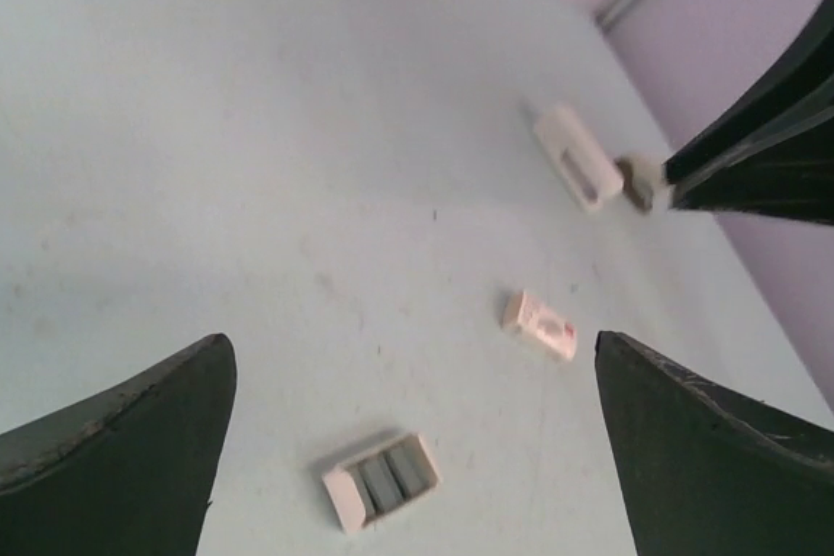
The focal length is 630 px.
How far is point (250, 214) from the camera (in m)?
0.36
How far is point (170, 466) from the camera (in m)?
0.11
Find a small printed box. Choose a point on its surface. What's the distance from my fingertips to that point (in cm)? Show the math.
Where the fingertips would meet: pixel (414, 348), depth: about 14.9 cm
Small printed box: pixel (531, 318), depth: about 43.9 cm
Ahead = object depth - fingertip depth = 43.9 - 14.9 = 29.0 cm
Right of the fingertips: about 7.9 cm
Down from the fingertips: about 1.4 cm
Distance = sqrt(ahead^2 + right^2 + down^2) = sqrt(29.0^2 + 7.9^2 + 1.4^2) = 30.1 cm
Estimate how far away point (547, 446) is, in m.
0.41
